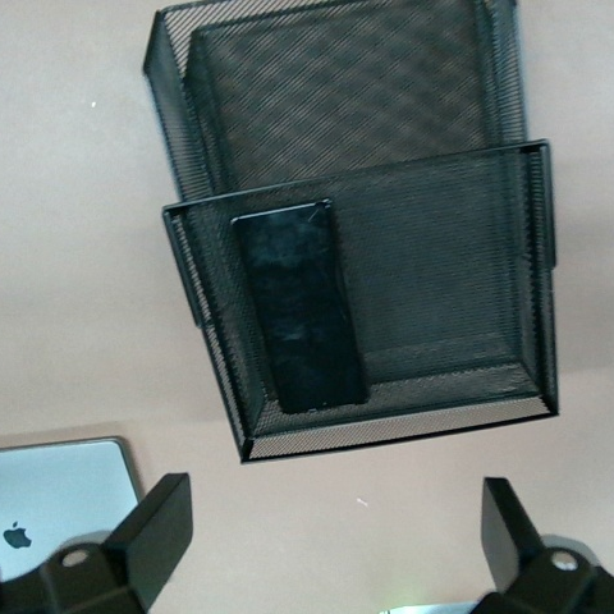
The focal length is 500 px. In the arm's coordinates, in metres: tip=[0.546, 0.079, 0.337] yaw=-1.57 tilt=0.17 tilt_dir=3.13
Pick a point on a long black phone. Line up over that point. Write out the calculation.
Long black phone: at (298, 306)
Where the gripper would land: (356, 313)
Error right in the image ≈ -0.041 m
Error up in the image ≈ 0.007 m
Image right, in the arm's axes = (cos(yaw), sin(yaw)) = (cos(-1.57), sin(-1.57)) = (0.001, -1.000)
Image up, in the arm's axes = (-sin(yaw), cos(yaw)) = (1.000, 0.001)
Move = error right · image right + error up · image up = -0.041 · (0.001, -1.000) + 0.007 · (1.000, 0.001) = (0.007, 0.041) m
New position = tip + move = (0.546, 0.079) + (0.007, 0.041) = (0.553, 0.120) m
Length of the move = √(0.007² + 0.041²) = 0.042 m
Lined up before moving (within 0.02 m)? 0.042 ≥ 0.02, so no
